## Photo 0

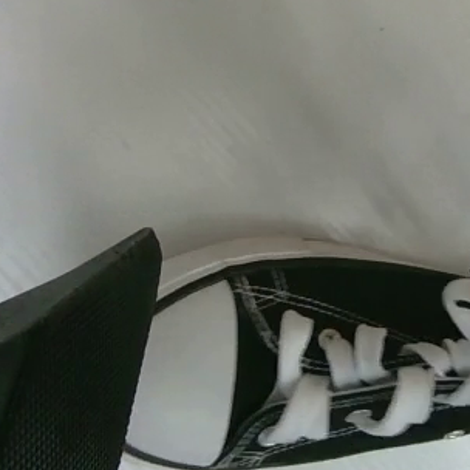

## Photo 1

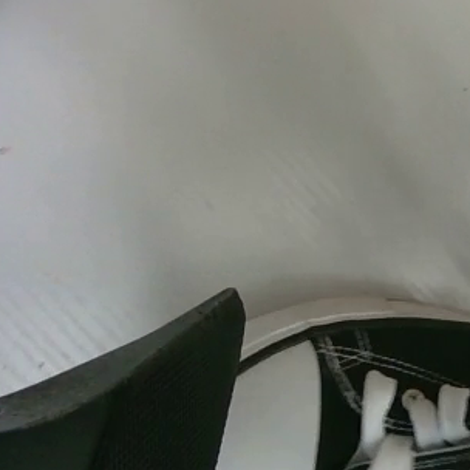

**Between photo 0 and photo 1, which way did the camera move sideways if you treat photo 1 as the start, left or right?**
right

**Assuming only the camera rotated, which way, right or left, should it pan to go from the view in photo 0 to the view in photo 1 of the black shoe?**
left

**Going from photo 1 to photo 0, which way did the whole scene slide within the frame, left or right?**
left

